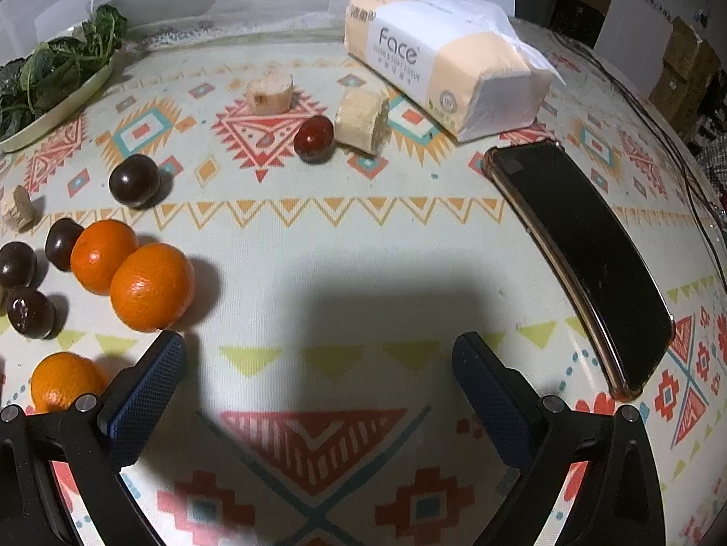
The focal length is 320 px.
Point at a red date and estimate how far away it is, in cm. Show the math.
Location: (314, 138)
Endpoints: (292, 141), (333, 137)
Size in the image = √((333 − 292)² + (141 − 137)²) = 41 px
Physical size ≈ 2.1 cm
Distance from the camera = focal length × physical size ÷ size in the image = 320 × 2.1 ÷ 41 = 16.4 cm
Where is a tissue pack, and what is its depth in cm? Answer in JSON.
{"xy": [444, 55], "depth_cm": 14.6}
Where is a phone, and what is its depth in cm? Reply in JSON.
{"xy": [584, 258], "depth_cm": 12.1}
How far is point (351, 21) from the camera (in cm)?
20.5
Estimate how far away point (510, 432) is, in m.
0.06
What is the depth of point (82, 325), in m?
0.12
